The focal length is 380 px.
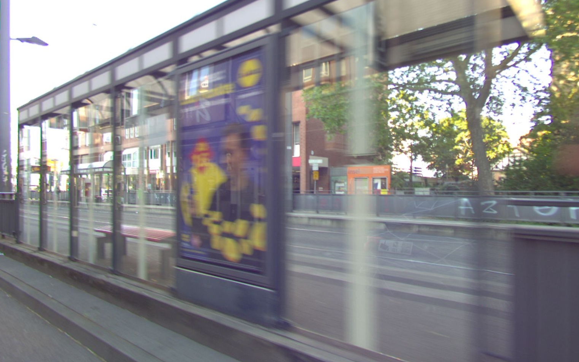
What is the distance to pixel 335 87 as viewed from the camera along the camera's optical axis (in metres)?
2.43

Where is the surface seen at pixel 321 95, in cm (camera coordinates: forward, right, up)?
(246, 21, 54)

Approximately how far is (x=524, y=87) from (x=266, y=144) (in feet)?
74.1

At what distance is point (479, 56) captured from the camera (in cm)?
188

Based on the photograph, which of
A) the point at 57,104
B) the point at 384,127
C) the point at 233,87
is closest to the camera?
the point at 384,127

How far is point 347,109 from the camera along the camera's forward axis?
2.36m

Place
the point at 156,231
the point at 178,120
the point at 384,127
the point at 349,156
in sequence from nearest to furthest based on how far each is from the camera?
the point at 384,127
the point at 349,156
the point at 178,120
the point at 156,231

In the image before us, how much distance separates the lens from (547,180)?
1909 centimetres

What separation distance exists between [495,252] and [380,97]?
700 cm

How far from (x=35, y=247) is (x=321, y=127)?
6333 mm

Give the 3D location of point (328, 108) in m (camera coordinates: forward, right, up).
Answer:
(2.52, 0.26, 0.47)

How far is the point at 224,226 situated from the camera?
13.7m

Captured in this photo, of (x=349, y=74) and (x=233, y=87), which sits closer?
(x=349, y=74)

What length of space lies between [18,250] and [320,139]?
6.48 metres

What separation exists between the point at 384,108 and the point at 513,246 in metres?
8.19

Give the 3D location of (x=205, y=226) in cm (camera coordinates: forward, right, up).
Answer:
(1338, -295, -157)

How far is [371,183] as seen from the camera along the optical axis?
231 cm

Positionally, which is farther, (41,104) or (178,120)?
(41,104)

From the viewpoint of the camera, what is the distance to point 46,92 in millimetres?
6095

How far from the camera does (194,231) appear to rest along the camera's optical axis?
12065 millimetres

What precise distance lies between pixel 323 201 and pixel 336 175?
0.80 feet

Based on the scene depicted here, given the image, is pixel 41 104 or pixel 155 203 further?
pixel 155 203

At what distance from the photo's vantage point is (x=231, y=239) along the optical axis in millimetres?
9892
